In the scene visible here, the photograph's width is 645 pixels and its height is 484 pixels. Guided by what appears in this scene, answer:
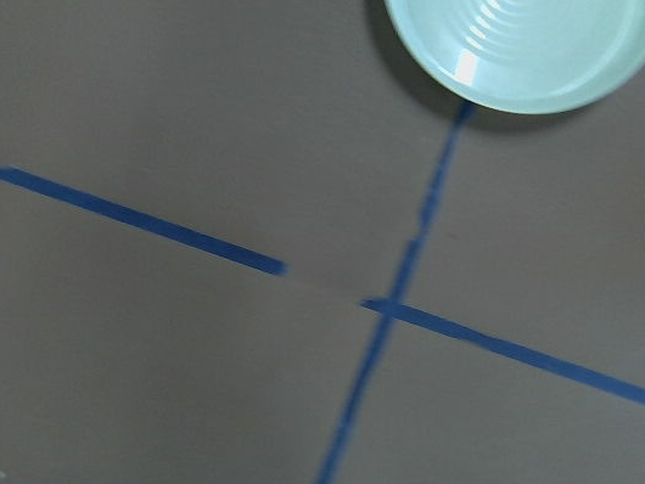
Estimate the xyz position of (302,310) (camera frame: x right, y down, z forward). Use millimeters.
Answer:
(-13, 44, 355)

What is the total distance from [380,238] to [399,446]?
0.133 meters

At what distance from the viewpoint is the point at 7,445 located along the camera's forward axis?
340 millimetres

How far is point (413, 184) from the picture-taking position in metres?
0.363

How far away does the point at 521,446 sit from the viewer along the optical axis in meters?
0.360

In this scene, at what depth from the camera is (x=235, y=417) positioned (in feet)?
1.147

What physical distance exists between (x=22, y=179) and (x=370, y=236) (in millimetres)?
220

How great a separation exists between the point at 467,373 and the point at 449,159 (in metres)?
0.138

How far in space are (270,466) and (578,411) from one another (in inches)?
7.93

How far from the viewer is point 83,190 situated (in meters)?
0.350

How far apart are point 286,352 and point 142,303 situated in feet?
0.311

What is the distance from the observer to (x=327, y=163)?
0.360 m

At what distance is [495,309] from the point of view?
0.363 m

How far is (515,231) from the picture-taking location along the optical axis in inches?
14.40

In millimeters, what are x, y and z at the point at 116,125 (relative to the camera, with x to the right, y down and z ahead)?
(-129, -73, 353)

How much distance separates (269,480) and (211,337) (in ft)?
0.320

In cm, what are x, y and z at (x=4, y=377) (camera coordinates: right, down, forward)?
(-19.6, 8.4, 34.2)

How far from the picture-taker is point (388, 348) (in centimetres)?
35.7
